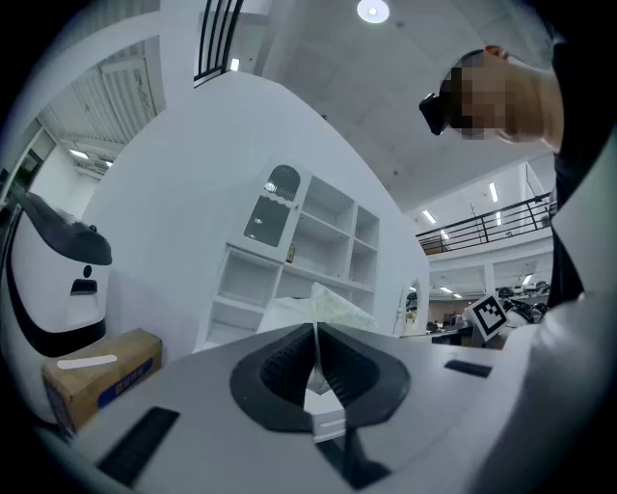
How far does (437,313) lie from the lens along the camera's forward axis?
4.77m

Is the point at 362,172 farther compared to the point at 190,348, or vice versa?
the point at 362,172

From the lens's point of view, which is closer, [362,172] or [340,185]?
[340,185]

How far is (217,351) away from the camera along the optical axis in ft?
0.20

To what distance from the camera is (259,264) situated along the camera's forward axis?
0.84 metres

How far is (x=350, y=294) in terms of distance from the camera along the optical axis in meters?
1.17

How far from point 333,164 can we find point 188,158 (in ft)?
4.36

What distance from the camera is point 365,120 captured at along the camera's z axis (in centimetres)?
337.2

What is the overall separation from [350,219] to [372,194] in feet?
2.79

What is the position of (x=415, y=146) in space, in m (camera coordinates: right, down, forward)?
(3.257, -3.181, 3.356)

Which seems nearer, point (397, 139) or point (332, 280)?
point (332, 280)

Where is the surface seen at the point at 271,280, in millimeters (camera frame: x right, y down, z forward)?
(-229, 184, 825)

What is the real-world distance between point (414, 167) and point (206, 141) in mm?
5513

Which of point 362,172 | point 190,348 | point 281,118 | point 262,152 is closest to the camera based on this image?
point 190,348

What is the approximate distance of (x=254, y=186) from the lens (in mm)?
729

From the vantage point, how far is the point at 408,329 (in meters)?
1.32

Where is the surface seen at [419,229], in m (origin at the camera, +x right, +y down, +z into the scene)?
(4.873, -0.882, 5.584)

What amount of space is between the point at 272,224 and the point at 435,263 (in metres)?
4.58

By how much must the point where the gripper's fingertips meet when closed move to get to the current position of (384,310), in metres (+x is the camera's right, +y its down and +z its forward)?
(0.732, 0.564, 1.202)

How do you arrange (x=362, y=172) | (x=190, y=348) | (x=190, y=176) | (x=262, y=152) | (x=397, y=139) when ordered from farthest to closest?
(x=397, y=139)
(x=362, y=172)
(x=262, y=152)
(x=190, y=176)
(x=190, y=348)

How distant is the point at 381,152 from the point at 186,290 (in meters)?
5.59

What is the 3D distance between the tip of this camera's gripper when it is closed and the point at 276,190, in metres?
0.80

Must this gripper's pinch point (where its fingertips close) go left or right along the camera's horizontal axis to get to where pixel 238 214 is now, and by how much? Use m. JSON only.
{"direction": "left", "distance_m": 0.362}

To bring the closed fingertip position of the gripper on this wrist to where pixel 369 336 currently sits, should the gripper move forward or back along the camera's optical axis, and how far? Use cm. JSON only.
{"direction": "back", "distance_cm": 2.7}

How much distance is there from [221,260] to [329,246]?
0.78 m

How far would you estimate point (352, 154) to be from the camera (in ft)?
5.36

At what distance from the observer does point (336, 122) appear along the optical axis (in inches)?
143.79
